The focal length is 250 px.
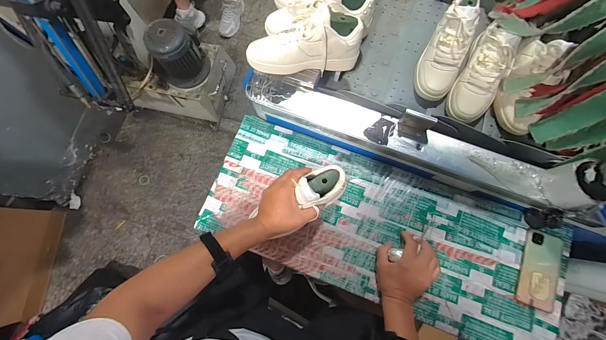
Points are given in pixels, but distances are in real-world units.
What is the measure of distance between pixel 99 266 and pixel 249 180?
1.161 metres

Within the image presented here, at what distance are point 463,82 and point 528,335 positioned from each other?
22.35 inches

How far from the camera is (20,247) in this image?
1.098 meters

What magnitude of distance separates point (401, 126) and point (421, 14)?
0.377 m

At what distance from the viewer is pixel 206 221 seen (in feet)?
2.019

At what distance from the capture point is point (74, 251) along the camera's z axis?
127.5 cm

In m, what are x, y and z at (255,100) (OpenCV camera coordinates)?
(-0.112, -0.165, 0.602)

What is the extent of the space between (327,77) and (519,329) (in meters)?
0.730

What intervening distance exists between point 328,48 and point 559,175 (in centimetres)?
53.5

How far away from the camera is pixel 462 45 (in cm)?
58.3

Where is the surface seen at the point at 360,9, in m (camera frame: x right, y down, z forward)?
(0.127, -0.355, 0.562)

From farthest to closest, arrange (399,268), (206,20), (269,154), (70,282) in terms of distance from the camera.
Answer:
(206,20) > (70,282) > (269,154) > (399,268)

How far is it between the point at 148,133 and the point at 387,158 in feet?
4.364

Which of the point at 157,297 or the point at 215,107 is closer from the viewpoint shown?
the point at 157,297

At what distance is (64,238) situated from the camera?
1292 millimetres

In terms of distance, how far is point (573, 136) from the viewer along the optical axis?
1.737 feet

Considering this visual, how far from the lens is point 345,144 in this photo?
64.6 centimetres

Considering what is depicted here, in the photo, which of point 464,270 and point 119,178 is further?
point 119,178

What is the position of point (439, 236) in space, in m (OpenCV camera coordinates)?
(0.322, 0.157, 0.601)

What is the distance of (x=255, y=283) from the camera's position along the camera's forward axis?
620mm

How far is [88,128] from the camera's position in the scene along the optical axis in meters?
1.342

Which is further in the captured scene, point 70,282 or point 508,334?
point 70,282

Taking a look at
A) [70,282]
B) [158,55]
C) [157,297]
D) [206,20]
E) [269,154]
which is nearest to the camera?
[157,297]
